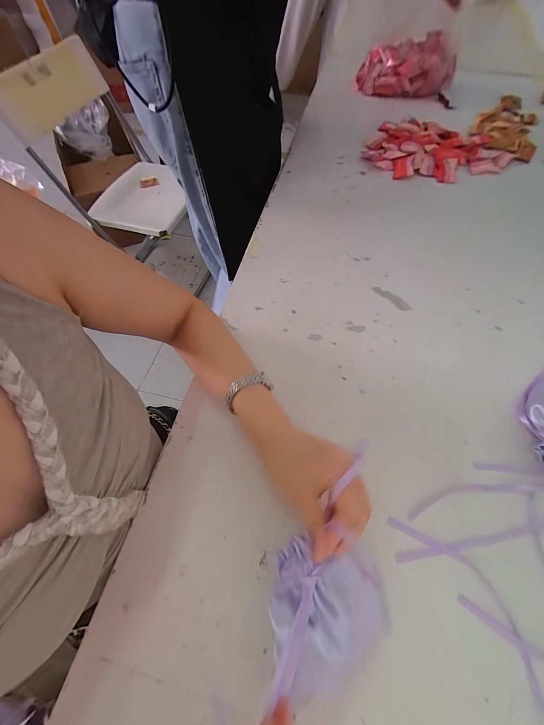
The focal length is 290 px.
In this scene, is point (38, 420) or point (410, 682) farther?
point (410, 682)

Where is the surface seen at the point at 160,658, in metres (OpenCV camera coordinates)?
(-0.099, 0.265, 0.260)

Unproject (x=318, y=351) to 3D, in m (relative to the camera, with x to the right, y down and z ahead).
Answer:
(0.067, -0.016, 0.414)

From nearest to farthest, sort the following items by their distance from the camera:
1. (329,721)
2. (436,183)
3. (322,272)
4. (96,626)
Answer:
(329,721) → (96,626) → (322,272) → (436,183)

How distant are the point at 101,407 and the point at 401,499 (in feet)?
1.054

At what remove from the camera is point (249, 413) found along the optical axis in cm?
30.7

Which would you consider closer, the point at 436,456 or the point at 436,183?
the point at 436,456

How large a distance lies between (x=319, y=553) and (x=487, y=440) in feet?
0.852

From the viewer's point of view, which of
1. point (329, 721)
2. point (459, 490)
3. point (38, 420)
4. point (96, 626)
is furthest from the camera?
point (459, 490)

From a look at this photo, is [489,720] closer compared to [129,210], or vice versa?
[489,720]

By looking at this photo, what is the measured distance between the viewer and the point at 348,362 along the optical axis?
1.329 feet

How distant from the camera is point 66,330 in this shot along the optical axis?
21.0 cm

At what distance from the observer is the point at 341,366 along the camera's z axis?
401 mm

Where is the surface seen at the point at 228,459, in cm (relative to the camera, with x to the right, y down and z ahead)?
(-5.1, 11.4, 34.1)

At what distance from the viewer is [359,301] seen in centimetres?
45.4

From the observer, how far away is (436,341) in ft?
1.383

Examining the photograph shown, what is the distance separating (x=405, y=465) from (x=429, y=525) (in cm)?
6.3

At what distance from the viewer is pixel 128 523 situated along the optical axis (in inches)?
12.10

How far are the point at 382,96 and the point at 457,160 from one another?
0.350 meters

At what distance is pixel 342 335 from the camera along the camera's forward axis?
0.429m

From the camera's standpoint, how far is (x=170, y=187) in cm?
104.5

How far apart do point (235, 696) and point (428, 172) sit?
2.817ft

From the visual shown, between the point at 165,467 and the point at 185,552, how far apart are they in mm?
91
